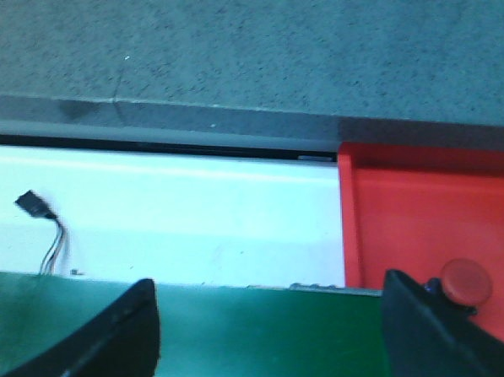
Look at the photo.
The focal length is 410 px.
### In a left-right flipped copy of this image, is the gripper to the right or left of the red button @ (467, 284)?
right

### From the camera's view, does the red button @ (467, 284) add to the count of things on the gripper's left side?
no

